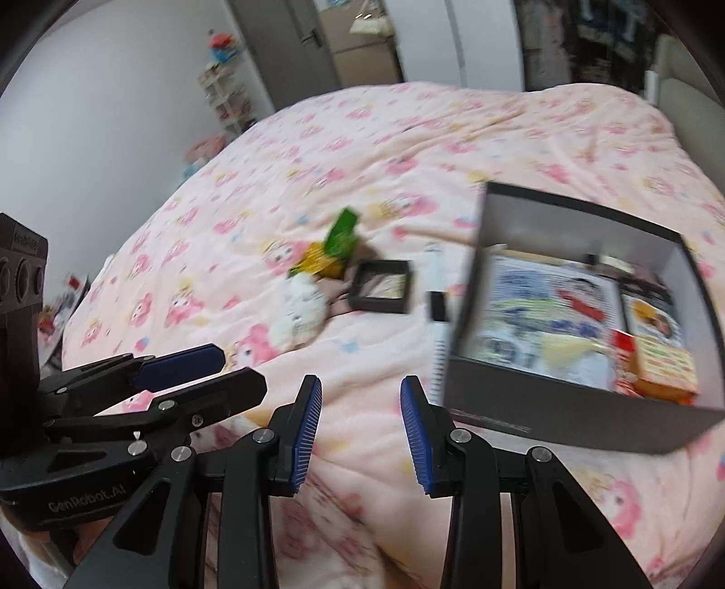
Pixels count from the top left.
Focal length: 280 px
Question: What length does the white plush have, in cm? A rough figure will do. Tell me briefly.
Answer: Around 9 cm, longest side.

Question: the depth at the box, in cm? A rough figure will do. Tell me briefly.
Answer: Maybe 14 cm.

